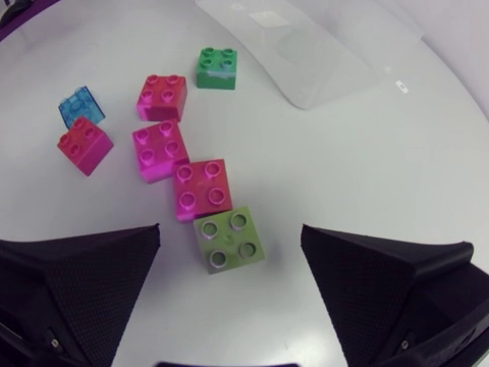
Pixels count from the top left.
[request] Set the gripper width for the lime brick @ (233,243): how wide is it in centimetres? Round it.
[reply] 3 cm
[request] How far is the lime brick @ (233,243) from where the picture was taken in centimetres? Round it.
[reply] 12 cm
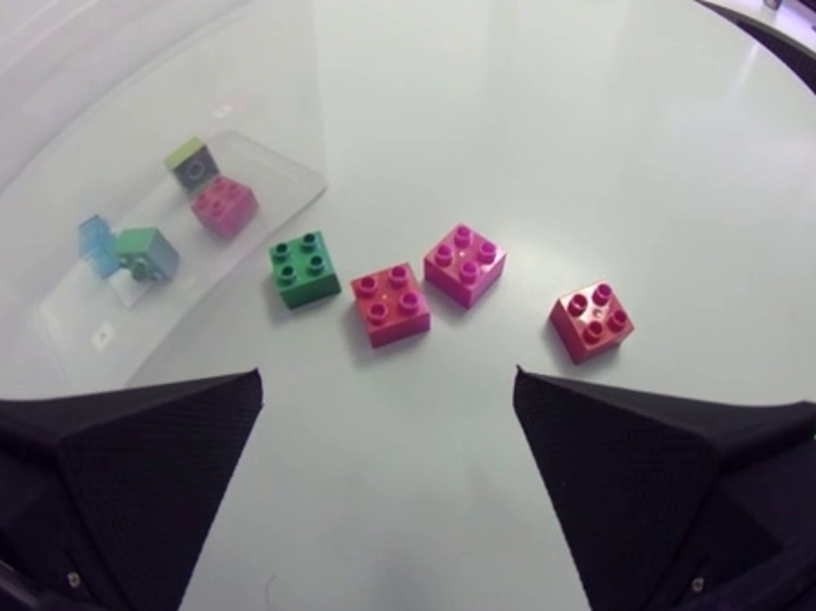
[request] Set the gripper width for the green brick @ (304,271): how wide is it in centimetres? Round it.
[reply] 3 cm
[request] How far is the green brick @ (304,271) from where the picture was taken in centimetres? Round it.
[reply] 21 cm
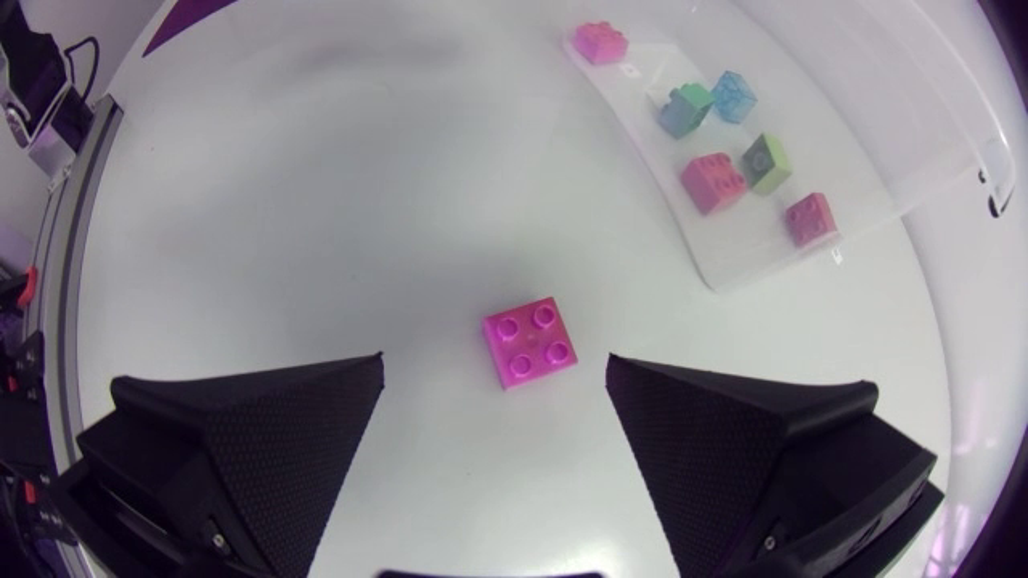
[request] Set the gripper width for the pink brick @ (532,342): how wide is it in centimetres? Round it.
[reply] 3 cm
[request] How far is the pink brick @ (532,342) from where the picture was taken in centimetres? Round it.
[reply] 15 cm
